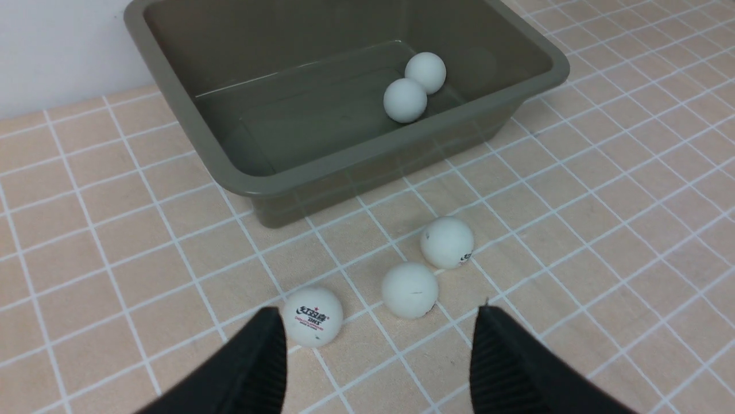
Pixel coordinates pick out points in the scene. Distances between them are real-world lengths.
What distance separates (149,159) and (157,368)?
0.594ft

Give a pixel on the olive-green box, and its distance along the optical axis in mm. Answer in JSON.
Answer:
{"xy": [287, 184], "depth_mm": 312}

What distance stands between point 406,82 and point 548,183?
0.16m

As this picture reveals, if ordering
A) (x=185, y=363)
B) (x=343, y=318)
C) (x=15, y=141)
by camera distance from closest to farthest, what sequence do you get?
(x=185, y=363) → (x=343, y=318) → (x=15, y=141)

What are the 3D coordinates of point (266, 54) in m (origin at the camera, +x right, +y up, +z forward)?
(-0.098, 0.150, 0.492)

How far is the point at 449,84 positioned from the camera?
53.8 cm

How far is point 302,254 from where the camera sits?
385 mm

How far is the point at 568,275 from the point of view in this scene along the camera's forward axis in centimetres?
40.6

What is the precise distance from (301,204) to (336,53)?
22.4 cm

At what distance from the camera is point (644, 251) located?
434 millimetres

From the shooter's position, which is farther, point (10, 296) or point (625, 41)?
point (625, 41)

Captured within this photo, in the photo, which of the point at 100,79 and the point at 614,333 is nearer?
the point at 614,333

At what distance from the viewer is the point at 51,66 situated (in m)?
0.44

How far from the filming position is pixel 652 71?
624mm

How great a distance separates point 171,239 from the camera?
0.38m

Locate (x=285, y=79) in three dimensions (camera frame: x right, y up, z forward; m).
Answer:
(-0.083, 0.133, 0.515)

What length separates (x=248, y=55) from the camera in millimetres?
483

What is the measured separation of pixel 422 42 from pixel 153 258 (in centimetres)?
35.5
